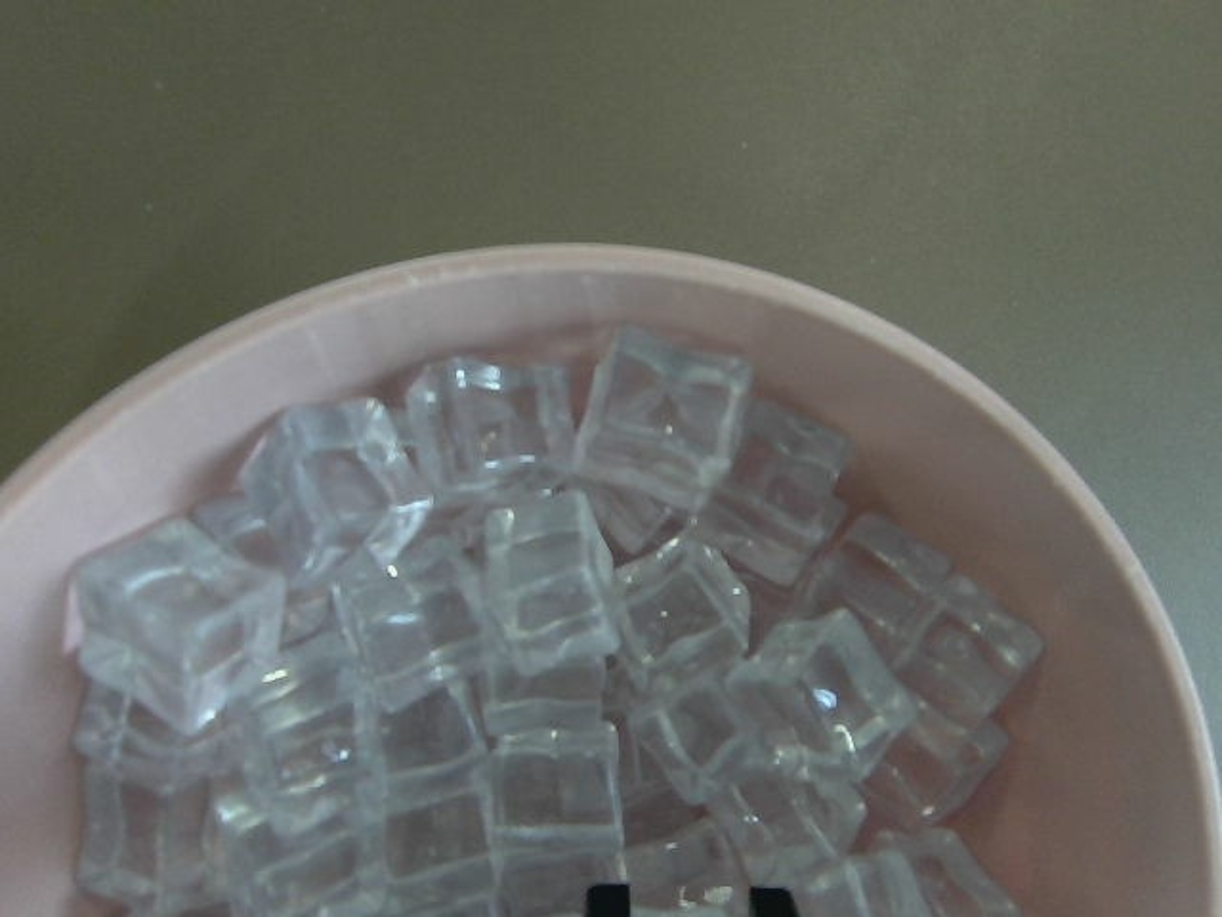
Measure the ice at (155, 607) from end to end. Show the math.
Physical size ≈ 3.1 cm
Edge pixels: (83, 563), (260, 672)
Size in the image = √((260 - 83)² + (672 - 563)²) = 208 px
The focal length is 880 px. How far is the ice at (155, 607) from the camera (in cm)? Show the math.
Distance = focal length × physical size / size in the image = 880 × 3.1 / 208 = 13.1 cm
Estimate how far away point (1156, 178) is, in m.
0.25
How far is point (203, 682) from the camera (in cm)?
13.6
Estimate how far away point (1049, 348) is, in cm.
24.4
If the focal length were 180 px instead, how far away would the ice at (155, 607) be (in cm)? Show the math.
Distance = focal length × physical size / size in the image = 180 × 3.1 / 208 = 2.7 cm
